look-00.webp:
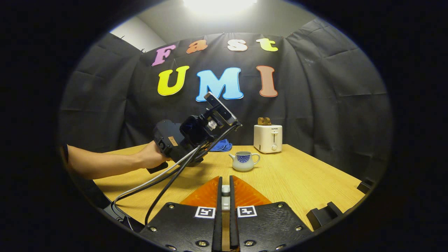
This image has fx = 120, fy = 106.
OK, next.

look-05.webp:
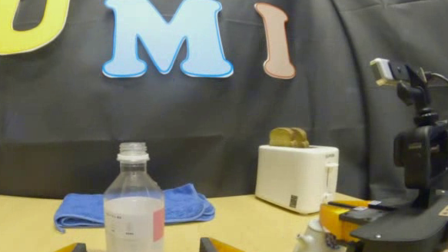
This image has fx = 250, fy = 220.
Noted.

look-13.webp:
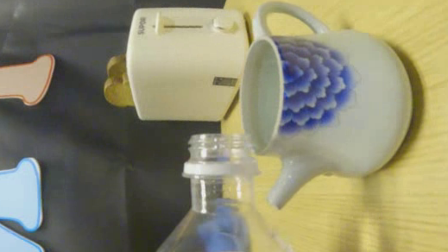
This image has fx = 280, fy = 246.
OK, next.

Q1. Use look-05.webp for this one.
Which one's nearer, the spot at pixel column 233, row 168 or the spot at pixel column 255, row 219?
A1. The spot at pixel column 255, row 219.

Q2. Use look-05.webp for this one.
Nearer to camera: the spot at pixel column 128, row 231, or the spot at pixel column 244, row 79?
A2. The spot at pixel column 128, row 231.

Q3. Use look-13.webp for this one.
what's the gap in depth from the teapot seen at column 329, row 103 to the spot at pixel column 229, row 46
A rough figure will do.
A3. 24 centimeters.

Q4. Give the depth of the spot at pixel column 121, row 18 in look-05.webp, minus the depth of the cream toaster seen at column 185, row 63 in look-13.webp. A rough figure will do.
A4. 29 centimeters.

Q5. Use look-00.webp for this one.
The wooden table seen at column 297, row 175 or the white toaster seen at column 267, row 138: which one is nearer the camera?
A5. The wooden table.

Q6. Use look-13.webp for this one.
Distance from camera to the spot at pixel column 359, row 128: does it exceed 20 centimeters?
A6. No.

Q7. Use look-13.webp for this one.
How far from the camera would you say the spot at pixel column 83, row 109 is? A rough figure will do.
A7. 53 centimeters.

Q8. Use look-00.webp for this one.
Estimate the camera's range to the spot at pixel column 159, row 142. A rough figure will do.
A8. 19 centimeters.

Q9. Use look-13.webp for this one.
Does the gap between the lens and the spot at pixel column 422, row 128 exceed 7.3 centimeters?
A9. Yes.

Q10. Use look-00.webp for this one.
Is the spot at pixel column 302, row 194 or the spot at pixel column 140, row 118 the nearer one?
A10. The spot at pixel column 302, row 194.

